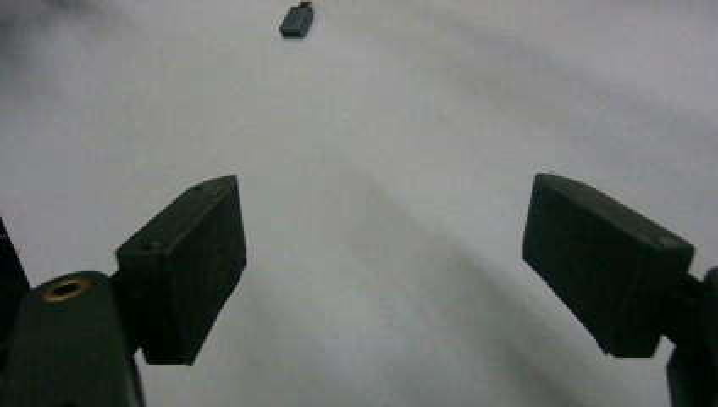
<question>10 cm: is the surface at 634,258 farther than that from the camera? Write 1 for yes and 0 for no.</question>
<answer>0</answer>
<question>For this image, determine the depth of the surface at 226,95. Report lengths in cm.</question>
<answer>20.3 cm</answer>
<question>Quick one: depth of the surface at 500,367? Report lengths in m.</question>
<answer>0.111 m</answer>
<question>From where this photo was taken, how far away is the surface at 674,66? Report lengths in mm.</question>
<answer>147 mm</answer>
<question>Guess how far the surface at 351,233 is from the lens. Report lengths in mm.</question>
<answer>144 mm</answer>
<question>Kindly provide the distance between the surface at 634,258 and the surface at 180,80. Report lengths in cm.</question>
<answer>23.5 cm</answer>
